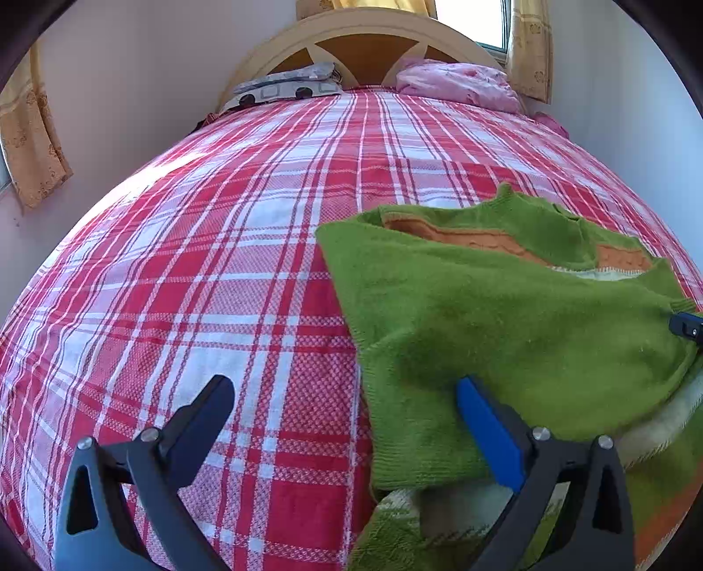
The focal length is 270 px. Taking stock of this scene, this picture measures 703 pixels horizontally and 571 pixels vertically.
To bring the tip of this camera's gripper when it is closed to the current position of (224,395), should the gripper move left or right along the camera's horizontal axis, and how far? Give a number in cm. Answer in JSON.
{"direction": "left", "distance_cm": 4.8}

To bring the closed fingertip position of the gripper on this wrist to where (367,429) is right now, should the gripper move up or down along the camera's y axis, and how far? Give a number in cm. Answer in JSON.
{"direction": "down", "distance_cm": 2.4}

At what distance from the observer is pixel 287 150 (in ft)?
1.201

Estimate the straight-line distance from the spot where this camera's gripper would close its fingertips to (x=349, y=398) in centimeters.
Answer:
1.4

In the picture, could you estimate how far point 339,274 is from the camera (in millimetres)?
149

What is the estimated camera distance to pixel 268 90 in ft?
3.120

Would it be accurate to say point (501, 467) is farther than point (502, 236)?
No

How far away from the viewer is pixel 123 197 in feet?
1.242

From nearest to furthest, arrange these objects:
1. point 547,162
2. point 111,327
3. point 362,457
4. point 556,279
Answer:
point 362,457 < point 556,279 < point 111,327 < point 547,162

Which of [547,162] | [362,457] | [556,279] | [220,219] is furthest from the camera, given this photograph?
[547,162]

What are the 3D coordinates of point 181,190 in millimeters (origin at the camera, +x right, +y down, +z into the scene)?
(-237, -162, 319)

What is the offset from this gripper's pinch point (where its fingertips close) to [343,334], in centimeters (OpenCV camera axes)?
(0.1, -1.6, 1.8)

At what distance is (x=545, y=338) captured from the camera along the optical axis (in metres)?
0.111

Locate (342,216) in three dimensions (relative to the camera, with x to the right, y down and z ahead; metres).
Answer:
(-0.001, -0.073, 0.226)

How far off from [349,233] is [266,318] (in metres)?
0.073

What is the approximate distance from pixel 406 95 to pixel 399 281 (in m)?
1.112

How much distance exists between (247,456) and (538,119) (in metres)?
1.896

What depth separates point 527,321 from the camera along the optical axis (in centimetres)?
11.6

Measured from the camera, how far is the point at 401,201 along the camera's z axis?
24.1 centimetres

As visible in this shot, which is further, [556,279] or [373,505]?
[556,279]

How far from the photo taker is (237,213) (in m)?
0.243

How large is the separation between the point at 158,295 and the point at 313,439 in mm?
167

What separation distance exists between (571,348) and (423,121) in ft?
1.873

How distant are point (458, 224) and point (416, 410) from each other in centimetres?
15.9

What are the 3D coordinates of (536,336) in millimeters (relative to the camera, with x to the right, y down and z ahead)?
(100, 18, 112)

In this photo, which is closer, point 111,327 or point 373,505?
point 373,505

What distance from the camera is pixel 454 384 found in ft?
0.343
